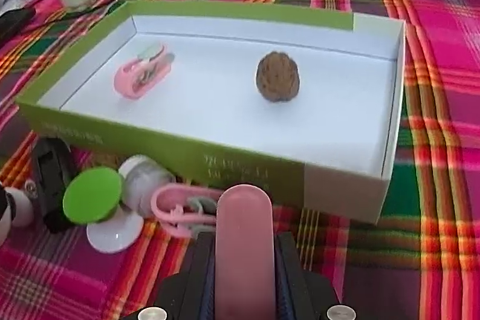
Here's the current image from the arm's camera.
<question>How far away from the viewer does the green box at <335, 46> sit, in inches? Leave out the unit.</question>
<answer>10.6</answer>
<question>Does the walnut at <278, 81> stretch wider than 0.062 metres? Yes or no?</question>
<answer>No</answer>
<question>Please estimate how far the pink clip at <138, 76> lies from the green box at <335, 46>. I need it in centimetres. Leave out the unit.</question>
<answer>14.8</answer>
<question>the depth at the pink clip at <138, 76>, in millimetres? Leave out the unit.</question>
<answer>255</answer>
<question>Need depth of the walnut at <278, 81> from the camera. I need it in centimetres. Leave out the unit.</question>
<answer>22.7</answer>
